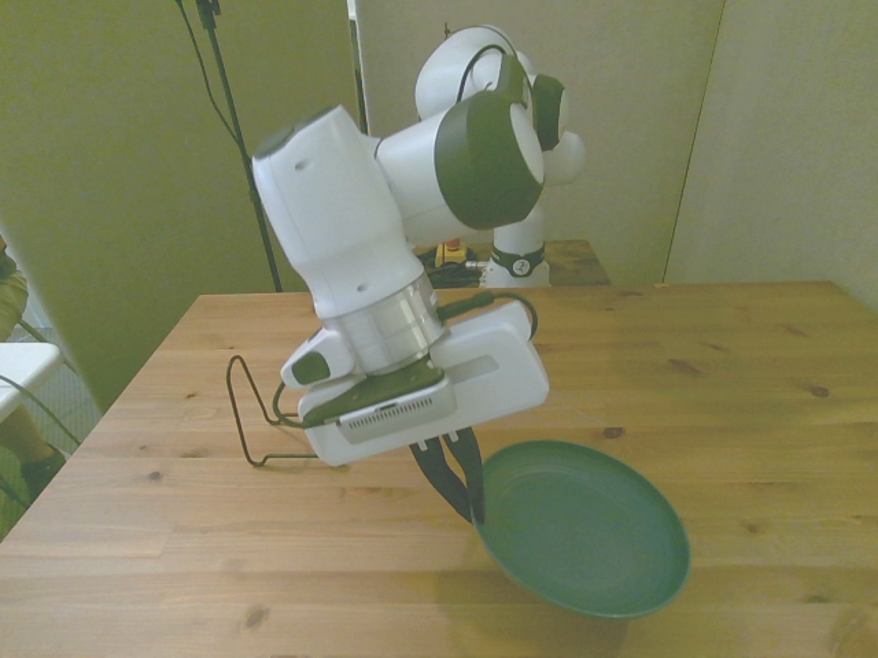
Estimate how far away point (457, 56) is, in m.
0.550
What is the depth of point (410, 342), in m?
0.381
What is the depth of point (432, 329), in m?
0.392
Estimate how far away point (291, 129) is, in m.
0.350
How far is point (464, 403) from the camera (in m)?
0.414
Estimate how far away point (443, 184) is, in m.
0.386
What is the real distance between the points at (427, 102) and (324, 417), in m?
0.360
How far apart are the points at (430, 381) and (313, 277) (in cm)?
11.8
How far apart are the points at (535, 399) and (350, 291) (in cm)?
15.9
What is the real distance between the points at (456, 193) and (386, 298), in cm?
9.1
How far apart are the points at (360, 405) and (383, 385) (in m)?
0.028
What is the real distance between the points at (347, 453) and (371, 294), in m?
0.154
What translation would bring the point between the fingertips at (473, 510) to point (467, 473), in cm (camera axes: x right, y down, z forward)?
-0.7, -4.0, -2.7
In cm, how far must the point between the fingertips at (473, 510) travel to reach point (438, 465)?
6.2
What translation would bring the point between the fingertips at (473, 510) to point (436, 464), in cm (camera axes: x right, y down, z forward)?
-3.3, -4.8, -2.7
